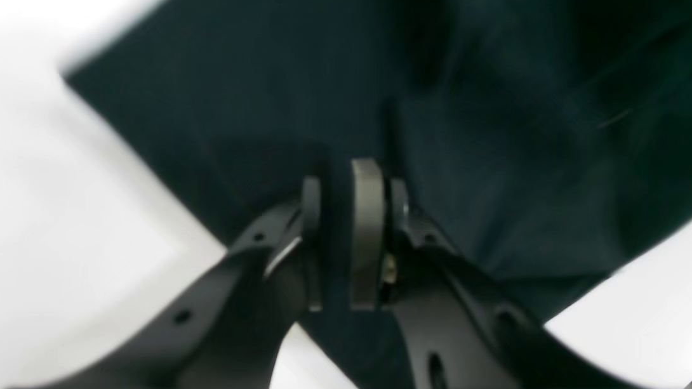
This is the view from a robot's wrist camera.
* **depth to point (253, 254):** 3.0 in
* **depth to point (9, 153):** 5.6 in
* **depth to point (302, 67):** 5.4 in
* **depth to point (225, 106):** 5.4 in
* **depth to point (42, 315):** 6.1 in
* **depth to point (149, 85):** 5.3 in
